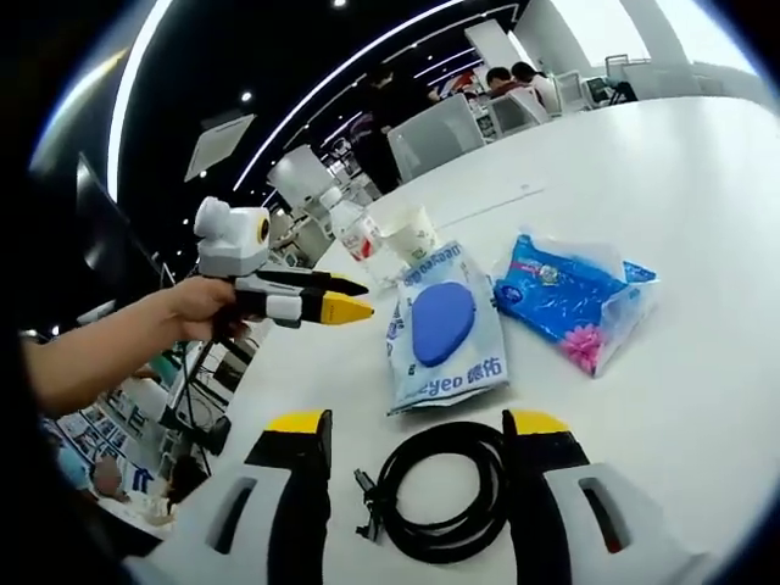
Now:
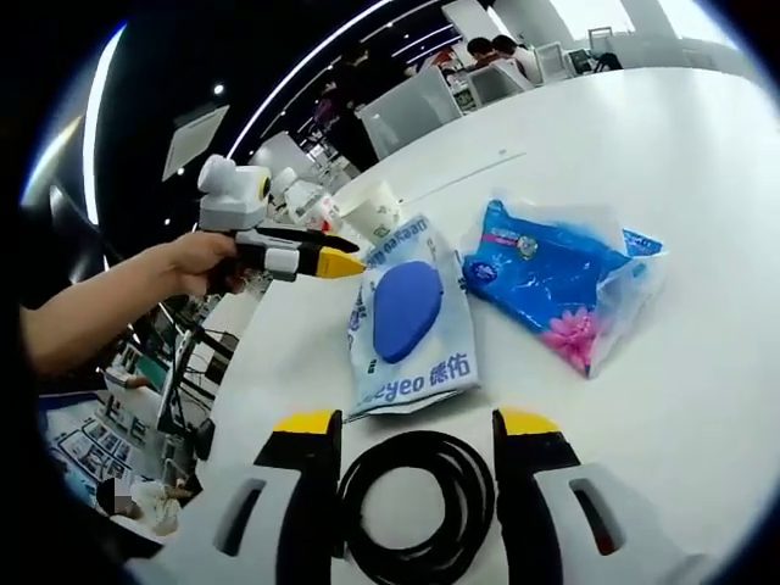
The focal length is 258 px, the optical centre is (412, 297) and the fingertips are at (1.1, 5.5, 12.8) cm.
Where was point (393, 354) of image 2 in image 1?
[432, 358]
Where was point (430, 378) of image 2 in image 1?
[468, 377]
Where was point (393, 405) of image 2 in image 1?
[435, 399]
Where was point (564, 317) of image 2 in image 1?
[576, 330]
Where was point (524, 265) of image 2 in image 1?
[545, 289]
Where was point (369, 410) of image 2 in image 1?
[414, 403]
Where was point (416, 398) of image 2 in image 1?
[456, 393]
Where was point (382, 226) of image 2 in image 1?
[419, 248]
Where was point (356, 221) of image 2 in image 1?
[395, 242]
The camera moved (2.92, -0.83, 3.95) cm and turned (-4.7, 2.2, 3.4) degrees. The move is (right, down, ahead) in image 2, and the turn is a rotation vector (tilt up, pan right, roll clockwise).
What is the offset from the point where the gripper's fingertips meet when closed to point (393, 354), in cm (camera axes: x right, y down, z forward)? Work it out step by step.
Same point in image 1: (432, 358)
Lens distortion: small
Without the rotation = (432, 358) rotated by (4.7, -2.2, -3.4) degrees = (425, 335)
Parallax in x = 425 - 393 = 32 px
Pixels from centre = 425 - 412 = 13 px
Depth = (focal length · move right - pixels from centre · move ahead) / parallax = (258 · 2.92 - 13 · 3.95) / 32 = (753.36 - 51.35) / 32 = 702.01 / 32 = 21.9 cm
Right of the camera = (x - centre x) · depth / focal length = (393 - 412) · 21.9 / 258 = -1.6 cm
Down from the camera = (y - centre y) · depth / focal length = (354 - 297) · 21.9 / 258 = 4.8 cm
From the fingertips = (right, down, depth) - fingertips = (-1.6, 4.8, 21.9) - (1.1, 5.5, 12.8) = (-2.7, -0.7, 9.1) cm
Between the fingers? no
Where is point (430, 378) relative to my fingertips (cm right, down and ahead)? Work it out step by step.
Same point in image 1: (468, 377)
Lens distortion: too large to triangulate
Depth by eye ≈ 17.3 cm
Right of the camera ≈ 1.3 cm
Down from the camera ≈ 5.6 cm
From the fingertips = (right, down, depth) - fingertips = (1.3, 5.6, 17.3) - (1.1, 5.5, 12.8) = (0.2, 0.1, 4.5) cm
Between the fingers? no
